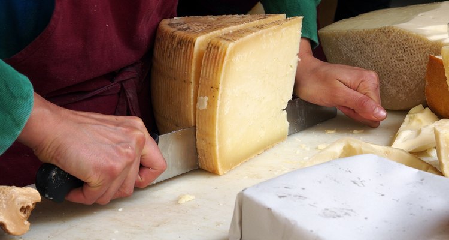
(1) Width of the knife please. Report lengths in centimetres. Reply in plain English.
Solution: The estimated width of the knife is 5.5 cm.
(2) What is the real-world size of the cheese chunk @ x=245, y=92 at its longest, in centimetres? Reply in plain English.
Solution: The estimated length of the cheese chunk @ x=245, y=92 is 21.7 cm.
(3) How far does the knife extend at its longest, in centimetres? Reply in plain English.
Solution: The physical length of the knife comes to roughly 40.8 cm.
